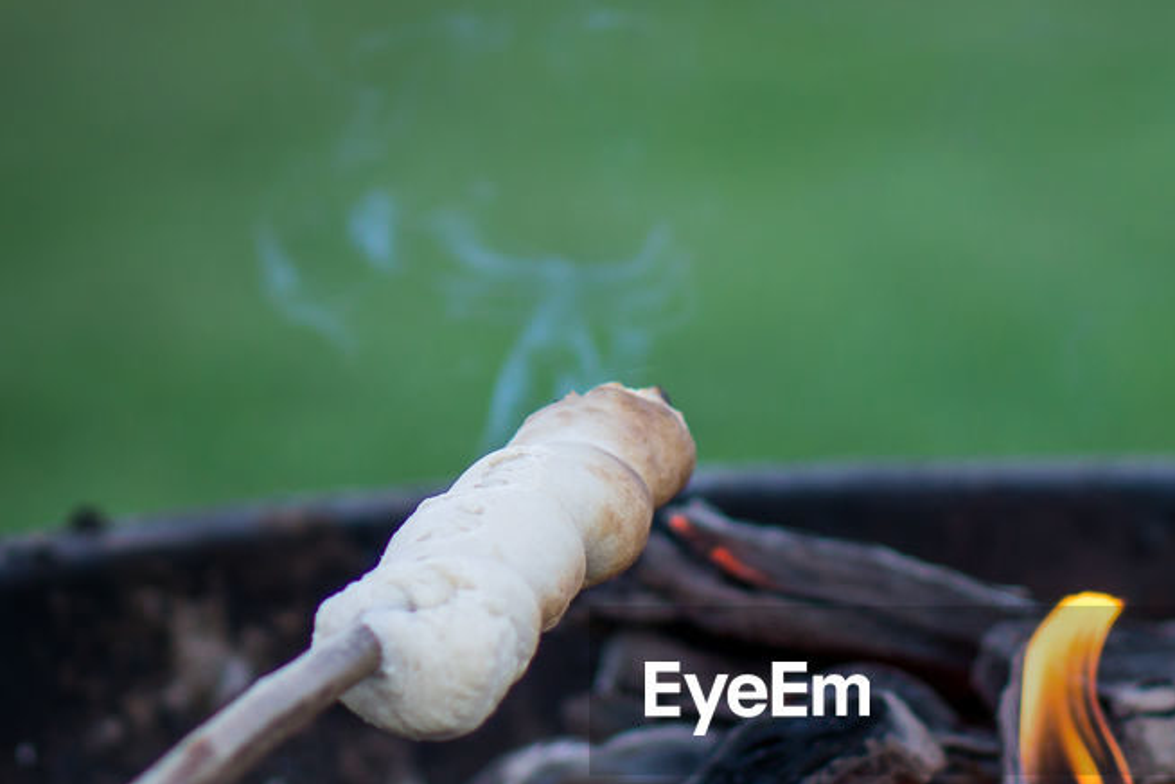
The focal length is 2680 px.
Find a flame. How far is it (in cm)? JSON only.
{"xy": [1075, 720], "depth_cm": 88.9}
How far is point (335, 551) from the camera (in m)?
1.067
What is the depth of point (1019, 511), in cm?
114.3
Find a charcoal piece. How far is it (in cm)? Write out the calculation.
Pixel: (805, 596)
Opposite edges: (631, 569), (1032, 614)
Span in the image = √((1032 − 631)² + (614 − 569)²) = 404 px
Real span ≈ 14.7 cm
Distance = focal length × real span ÷ span in the image = 2680 × 14.7 ÷ 404 = 97.5 cm
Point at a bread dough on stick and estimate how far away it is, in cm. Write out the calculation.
Pixel: (509, 556)
Opposite edges: (353, 709), (662, 396)
Span in the image = √((662 − 353)² + (709 − 396)²) = 440 px
Real span ≈ 12.3 cm
Distance = focal length × real span ÷ span in the image = 2680 × 12.3 ÷ 440 = 74.9 cm
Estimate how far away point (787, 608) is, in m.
0.965
